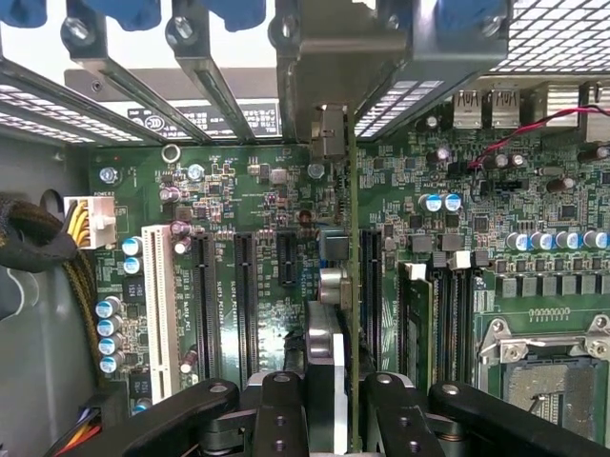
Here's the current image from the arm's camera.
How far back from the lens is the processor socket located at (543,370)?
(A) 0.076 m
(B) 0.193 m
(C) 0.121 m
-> (B)
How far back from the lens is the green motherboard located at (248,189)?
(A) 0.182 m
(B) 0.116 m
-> (A)
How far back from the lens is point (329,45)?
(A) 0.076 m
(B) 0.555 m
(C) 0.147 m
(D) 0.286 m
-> (A)
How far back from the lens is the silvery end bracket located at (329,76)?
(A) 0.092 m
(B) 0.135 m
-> (A)
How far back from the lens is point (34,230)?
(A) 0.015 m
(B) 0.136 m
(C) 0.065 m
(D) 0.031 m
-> (B)
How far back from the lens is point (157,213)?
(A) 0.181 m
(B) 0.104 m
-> (A)
